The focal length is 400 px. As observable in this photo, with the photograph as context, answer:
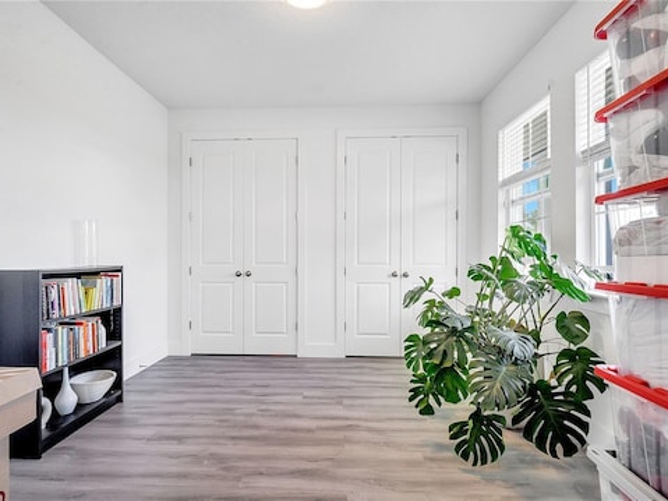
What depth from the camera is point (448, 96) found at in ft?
12.7

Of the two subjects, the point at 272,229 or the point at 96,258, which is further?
the point at 272,229

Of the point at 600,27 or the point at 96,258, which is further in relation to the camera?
the point at 96,258

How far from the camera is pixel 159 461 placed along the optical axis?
79.9 inches

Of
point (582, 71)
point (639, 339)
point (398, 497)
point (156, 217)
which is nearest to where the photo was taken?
point (639, 339)

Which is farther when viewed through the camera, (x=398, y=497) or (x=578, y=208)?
(x=578, y=208)

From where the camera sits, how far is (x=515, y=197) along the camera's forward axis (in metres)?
3.48

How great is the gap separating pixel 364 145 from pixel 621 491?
134 inches

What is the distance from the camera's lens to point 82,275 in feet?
8.76

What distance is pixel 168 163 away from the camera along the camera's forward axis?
4.16 metres

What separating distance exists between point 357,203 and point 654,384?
10.3 feet

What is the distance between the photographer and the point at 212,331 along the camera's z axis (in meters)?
4.15

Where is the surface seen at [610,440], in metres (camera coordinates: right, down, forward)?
(1.45, 1.00, 2.15)

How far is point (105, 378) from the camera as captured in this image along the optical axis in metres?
2.75

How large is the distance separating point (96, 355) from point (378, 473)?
6.69 feet

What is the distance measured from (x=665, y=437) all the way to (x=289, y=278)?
3.31 m

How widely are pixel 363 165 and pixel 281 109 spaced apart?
1.03 metres

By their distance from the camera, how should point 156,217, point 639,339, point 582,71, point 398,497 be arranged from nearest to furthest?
point 639,339 → point 398,497 → point 582,71 → point 156,217

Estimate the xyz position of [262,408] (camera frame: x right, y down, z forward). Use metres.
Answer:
(-0.49, 1.08, 2.73)

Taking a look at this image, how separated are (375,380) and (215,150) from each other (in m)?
2.77

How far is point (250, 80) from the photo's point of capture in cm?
344

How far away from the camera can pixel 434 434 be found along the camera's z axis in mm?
2367

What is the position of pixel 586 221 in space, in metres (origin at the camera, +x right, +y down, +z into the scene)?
(1.49, -0.17, 2.41)
